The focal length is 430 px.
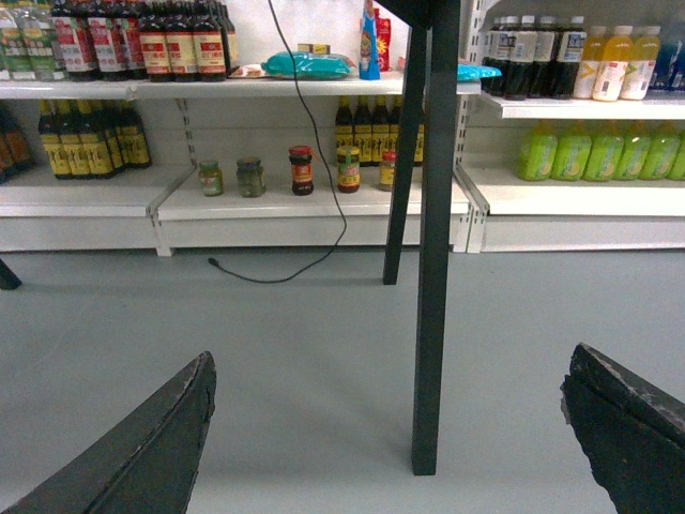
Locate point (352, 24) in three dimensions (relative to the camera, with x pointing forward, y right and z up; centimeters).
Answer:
(138.7, 0.2, 77.8)

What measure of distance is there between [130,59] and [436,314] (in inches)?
45.78

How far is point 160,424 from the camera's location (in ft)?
0.244

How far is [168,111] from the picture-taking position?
148.0 centimetres

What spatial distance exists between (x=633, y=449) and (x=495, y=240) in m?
1.318

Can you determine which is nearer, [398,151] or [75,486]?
[75,486]

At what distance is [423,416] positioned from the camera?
2.198 feet

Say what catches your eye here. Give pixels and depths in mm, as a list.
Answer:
- black table leg (432,268): 609 mm

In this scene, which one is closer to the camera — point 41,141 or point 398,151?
point 398,151

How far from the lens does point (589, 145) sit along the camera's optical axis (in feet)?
4.419

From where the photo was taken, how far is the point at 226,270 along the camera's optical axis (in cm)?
126.2

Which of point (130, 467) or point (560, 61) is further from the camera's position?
point (560, 61)

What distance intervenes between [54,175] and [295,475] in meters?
1.313

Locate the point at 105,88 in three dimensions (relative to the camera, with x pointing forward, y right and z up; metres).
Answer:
(1.097, -0.635, 0.452)

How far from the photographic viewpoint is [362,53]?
113.1 centimetres

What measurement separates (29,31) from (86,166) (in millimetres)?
398

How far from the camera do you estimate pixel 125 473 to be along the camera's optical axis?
6.5 centimetres

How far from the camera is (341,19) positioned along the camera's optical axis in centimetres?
138.2
